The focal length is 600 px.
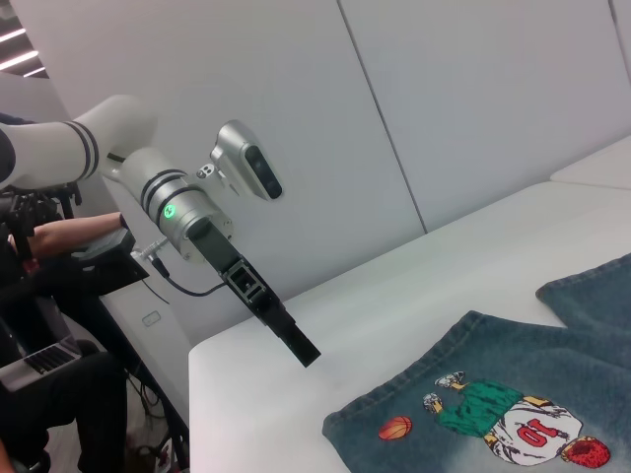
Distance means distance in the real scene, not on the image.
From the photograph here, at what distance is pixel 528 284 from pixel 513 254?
0.097 meters

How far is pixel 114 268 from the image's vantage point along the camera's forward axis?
1.501 m

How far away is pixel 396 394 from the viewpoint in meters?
0.527

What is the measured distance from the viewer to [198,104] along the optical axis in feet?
2.767

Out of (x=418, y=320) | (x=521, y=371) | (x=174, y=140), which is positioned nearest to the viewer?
(x=521, y=371)

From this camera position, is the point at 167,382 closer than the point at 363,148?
No

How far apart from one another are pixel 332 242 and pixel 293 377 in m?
0.316

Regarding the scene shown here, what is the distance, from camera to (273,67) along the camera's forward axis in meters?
0.851

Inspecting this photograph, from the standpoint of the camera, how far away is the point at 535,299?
0.596 metres

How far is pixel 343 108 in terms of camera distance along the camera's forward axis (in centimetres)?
88.3

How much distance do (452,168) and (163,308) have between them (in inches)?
34.92

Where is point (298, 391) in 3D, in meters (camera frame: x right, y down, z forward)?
(-0.025, 0.158, 0.615)

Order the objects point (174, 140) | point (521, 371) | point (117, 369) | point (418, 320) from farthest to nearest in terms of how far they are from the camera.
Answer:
point (117, 369), point (174, 140), point (418, 320), point (521, 371)

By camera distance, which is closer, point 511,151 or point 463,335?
point 463,335

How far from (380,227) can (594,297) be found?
1.391 ft

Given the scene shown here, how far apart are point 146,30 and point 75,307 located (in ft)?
3.082

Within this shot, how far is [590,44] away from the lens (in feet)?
3.046

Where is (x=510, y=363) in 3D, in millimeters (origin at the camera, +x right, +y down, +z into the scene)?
(158, 106, 506)

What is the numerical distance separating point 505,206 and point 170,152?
504 mm

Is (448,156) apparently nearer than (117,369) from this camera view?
Yes

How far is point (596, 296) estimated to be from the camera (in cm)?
55.0

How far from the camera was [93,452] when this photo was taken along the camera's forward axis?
1.441m

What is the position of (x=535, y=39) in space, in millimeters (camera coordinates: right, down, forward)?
(323, -300, 912)
